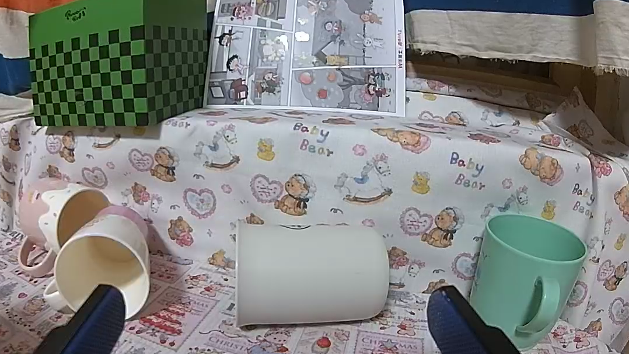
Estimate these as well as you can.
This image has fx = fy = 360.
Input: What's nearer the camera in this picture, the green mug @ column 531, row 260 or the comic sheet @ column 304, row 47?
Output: The green mug.
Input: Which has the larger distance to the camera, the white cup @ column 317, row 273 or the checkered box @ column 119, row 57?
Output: The checkered box.
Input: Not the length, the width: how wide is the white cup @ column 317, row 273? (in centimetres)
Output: 7.1 cm.
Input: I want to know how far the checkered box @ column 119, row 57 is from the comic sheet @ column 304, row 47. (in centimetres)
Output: 19.8 cm.
